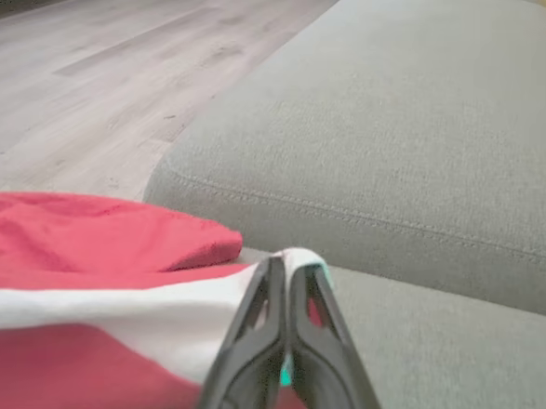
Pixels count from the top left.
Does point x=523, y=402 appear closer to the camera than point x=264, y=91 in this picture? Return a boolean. true
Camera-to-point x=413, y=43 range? approximately 72 cm
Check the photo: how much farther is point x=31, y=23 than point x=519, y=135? approximately 172 cm
